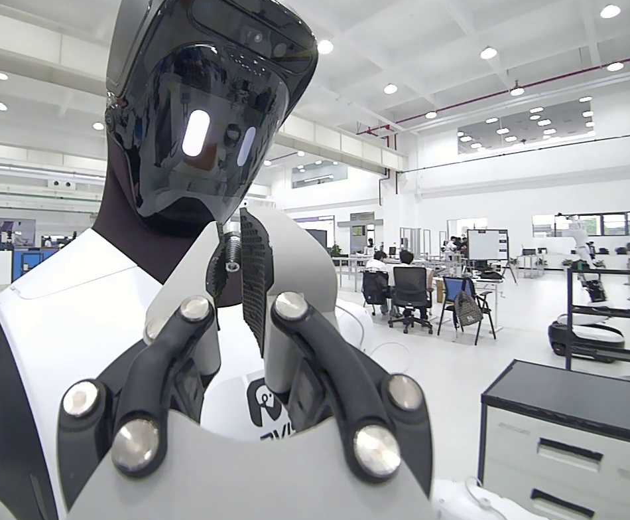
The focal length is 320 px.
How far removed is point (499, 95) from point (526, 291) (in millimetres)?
3629

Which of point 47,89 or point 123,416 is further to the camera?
point 47,89

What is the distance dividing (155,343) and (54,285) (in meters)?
0.214

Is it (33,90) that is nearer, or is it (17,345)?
(17,345)

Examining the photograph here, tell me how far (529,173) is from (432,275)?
3350 mm

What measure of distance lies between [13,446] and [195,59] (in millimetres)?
290

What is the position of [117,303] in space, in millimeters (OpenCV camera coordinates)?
(-149, 33, 221)

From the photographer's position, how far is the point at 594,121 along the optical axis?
5.921 metres

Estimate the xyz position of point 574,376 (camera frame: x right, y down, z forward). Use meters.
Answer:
(0.765, 0.345, 1.061)

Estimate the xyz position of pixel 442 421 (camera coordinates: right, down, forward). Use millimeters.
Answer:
(862, 1119, 2445)

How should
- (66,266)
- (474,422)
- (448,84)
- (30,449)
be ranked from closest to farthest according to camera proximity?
(30,449) < (66,266) < (474,422) < (448,84)

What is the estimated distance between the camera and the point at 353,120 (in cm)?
668.7

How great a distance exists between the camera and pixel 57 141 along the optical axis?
494.0 centimetres

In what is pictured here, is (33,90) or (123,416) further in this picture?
(33,90)

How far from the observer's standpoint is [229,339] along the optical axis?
24.7 centimetres

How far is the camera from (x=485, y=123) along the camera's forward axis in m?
6.795

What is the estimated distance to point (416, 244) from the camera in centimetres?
682.3

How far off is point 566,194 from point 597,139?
1049 mm

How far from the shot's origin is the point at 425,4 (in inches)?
154.13

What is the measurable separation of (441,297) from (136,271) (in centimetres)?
502.7

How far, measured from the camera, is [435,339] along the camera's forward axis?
4.394m

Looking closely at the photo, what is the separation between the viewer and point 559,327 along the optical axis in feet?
13.054

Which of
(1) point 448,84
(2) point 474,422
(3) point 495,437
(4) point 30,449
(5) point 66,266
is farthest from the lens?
(1) point 448,84
